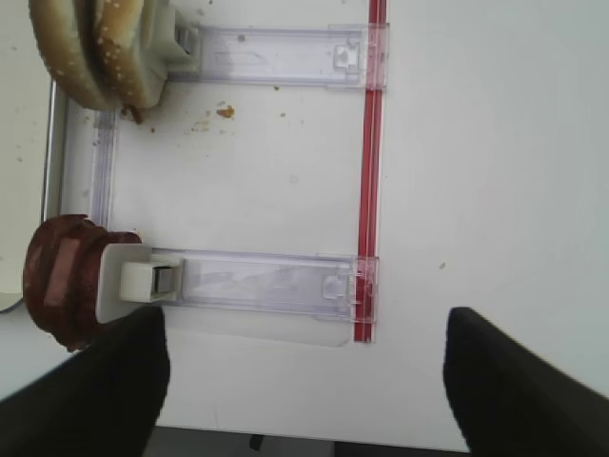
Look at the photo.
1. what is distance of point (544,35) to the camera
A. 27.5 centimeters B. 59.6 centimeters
A
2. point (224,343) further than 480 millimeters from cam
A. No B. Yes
A
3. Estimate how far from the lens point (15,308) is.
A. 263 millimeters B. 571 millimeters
A
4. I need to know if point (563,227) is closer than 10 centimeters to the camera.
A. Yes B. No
B
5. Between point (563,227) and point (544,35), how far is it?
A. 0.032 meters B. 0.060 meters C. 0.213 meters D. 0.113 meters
D
